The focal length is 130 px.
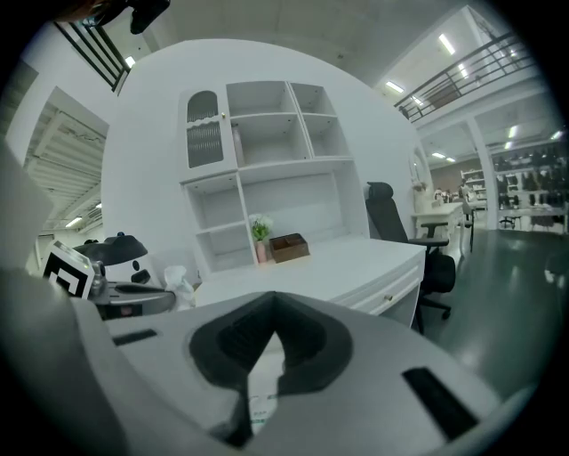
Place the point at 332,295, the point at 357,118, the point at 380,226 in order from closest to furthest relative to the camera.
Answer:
the point at 332,295 → the point at 380,226 → the point at 357,118

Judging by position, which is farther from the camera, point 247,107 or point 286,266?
point 247,107

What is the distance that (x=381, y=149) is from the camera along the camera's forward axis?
105.0 cm

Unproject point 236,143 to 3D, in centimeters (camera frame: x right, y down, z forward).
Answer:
(-22.5, -43.6, 61.4)

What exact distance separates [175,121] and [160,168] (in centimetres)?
39.9

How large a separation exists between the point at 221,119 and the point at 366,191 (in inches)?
45.77

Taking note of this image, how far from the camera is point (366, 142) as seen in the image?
100.7 centimetres

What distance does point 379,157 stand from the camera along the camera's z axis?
1.041 metres

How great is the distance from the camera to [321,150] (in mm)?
914

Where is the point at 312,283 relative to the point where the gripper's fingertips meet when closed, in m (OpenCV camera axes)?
(0.111, 0.128, 0.306)

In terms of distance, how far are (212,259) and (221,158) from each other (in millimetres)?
554

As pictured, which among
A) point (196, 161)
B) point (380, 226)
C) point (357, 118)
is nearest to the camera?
point (196, 161)

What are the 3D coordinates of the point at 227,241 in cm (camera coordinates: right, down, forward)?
(-33.9, 8.8, 81.9)

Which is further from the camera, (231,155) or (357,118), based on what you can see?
(357,118)

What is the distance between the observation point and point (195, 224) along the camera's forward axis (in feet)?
1.971

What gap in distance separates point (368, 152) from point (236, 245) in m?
1.368

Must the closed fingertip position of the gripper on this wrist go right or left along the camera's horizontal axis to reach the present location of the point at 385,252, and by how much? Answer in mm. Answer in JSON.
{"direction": "right", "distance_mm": 465}

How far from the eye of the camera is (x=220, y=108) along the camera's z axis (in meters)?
0.539

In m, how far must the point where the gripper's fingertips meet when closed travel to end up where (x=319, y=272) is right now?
0.423

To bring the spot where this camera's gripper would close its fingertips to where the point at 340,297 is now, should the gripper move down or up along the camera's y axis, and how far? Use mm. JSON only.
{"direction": "down", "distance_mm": 131}

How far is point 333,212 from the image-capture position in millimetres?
958

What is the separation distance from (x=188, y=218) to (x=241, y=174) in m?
0.341

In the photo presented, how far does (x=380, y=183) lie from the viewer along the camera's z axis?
947 millimetres

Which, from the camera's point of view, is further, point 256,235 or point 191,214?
point 256,235

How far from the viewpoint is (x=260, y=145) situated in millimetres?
828

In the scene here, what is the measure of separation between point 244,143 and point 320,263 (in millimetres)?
872

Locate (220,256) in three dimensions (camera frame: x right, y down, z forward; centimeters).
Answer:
(-37.7, 17.8, 80.2)
